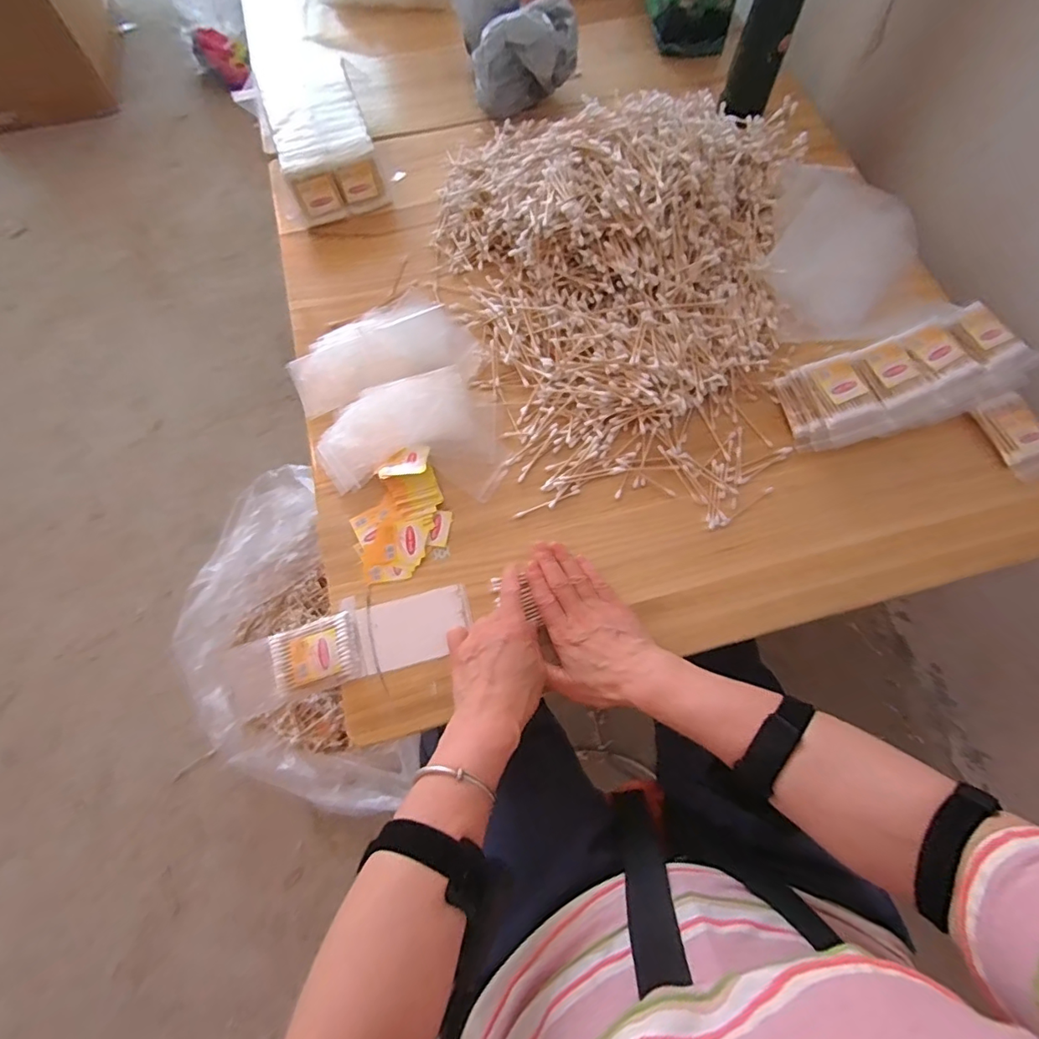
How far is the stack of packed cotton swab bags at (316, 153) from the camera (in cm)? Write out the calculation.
Edge pixels: (301, 68), (350, 216)
Actual span ≈ 19.8 cm
Span in the image = √((350 - 301)² + (216 - 68)²) = 156 px
Focal length ≈ 520 px
Distance = focal length × actual span / span in the image = 520 × 19.8 / 156 = 66.0 cm
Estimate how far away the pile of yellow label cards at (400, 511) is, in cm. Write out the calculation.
Edge pixels: (403, 451), (402, 581)
Actual span ≈ 13.1 cm
Span in the image = √((403 - 402)² + (581 - 451)²) = 130 px
Distance = focal length × actual span / span in the image = 520 × 13.1 / 130 = 52.4 cm
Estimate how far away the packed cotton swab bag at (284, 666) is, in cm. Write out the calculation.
Edge pixels: (225, 687), (359, 641)
Actual span ≈ 13.2 cm
Span in the image = √((359 - 225)² + (687 - 641)²) = 142 px
Distance = focal length × actual span / span in the image = 520 × 13.2 / 142 = 48.3 cm
